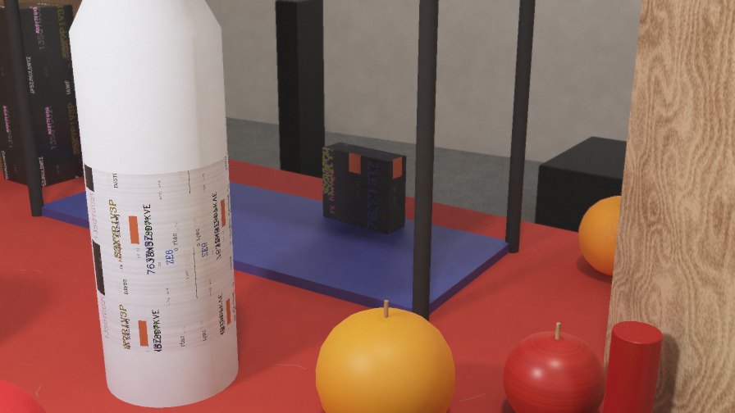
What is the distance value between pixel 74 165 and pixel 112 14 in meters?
0.578

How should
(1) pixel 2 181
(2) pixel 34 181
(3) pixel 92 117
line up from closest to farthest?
1. (3) pixel 92 117
2. (2) pixel 34 181
3. (1) pixel 2 181

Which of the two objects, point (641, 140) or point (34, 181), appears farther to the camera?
point (34, 181)

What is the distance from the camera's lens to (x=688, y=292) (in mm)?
440

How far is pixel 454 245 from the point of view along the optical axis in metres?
0.784

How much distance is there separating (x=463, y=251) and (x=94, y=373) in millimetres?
340

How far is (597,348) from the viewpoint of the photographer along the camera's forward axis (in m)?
0.616

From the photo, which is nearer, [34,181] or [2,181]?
[34,181]

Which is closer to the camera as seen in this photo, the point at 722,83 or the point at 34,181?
the point at 722,83

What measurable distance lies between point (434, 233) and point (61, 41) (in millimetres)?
484

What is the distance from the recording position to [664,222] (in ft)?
1.548

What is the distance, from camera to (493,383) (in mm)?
570

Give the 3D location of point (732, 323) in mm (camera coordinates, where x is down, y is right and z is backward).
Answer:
(54, 169, -391)

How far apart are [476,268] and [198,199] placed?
30.3cm

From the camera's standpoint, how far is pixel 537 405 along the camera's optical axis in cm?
49.4

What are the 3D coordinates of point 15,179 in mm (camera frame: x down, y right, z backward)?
(-32, -411, -992)

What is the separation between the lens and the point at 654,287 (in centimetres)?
48.7

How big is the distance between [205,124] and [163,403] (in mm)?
181

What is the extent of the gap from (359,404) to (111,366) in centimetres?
17.9

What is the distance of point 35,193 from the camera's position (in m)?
0.873

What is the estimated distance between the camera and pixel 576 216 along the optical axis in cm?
281.4

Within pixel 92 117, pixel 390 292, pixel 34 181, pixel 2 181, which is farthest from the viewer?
pixel 2 181

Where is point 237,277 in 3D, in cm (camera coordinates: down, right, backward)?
(6.2, -11.3, -73.5)
